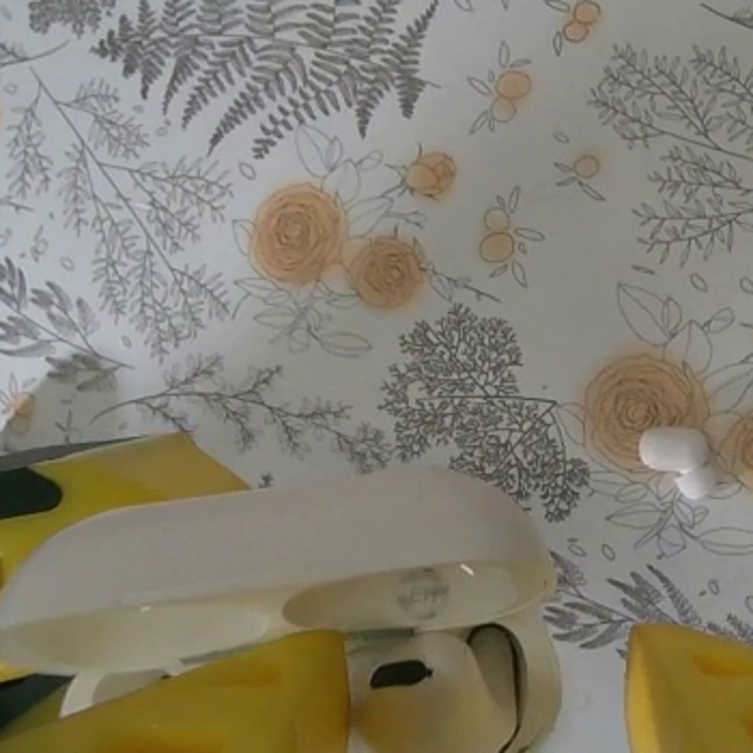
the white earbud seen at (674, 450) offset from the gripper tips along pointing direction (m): 0.15
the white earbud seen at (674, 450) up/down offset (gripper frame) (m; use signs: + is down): 0.07
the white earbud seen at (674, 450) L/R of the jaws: right
